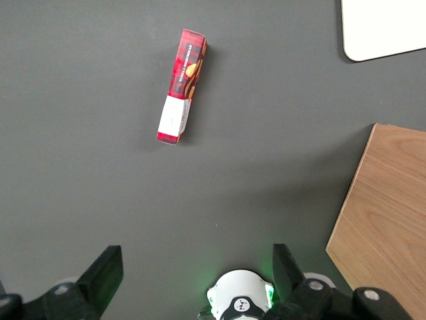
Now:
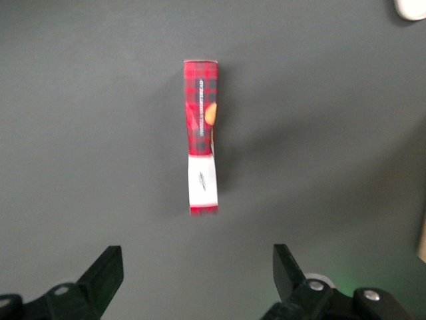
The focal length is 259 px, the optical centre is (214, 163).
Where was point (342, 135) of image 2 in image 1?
[288, 129]
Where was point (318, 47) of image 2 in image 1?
[284, 57]
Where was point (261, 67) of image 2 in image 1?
[241, 58]
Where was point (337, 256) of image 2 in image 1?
[263, 231]
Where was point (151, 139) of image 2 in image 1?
[147, 85]
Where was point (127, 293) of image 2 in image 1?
[89, 205]
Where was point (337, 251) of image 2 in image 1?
[263, 226]
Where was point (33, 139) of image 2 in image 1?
[64, 56]
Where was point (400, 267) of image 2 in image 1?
[311, 258]
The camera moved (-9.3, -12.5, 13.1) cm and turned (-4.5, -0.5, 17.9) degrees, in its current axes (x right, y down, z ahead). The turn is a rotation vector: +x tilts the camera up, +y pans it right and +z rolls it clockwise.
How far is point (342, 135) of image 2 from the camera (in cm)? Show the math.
Same point in image 1: (288, 129)
Lens distortion: small
With the camera's turn undone = (288, 129) rotated by (4.5, 0.5, -17.9) degrees = (274, 86)
Shift in x = 274 - 342 = -68 px
Pixels from centre = 274 - 214 = 60 px
Depth = (focal length * move right - pixels from centre * move ahead) / shift = (259 * (-9.3) - 60 * 13.1) / (-68) = (-2408.7 - 786) / (-68) = -3194.7 / (-68) = 47.0 cm
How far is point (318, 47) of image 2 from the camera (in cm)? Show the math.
Same point in image 1: (284, 57)
Lens distortion: small
With the camera's turn undone = (284, 57) rotated by (4.5, 0.5, -17.9) degrees = (248, 15)
Shift in x = 248 - 318 = -70 px
Pixels from centre = 248 - 214 = 34 px
Depth = (focal length * move right - pixels from centre * move ahead) / shift = (259 * (-9.3) - 34 * 13.1) / (-70) = (-2408.7 - 445.4) / (-70) = -2854.1 / (-70) = 40.8 cm
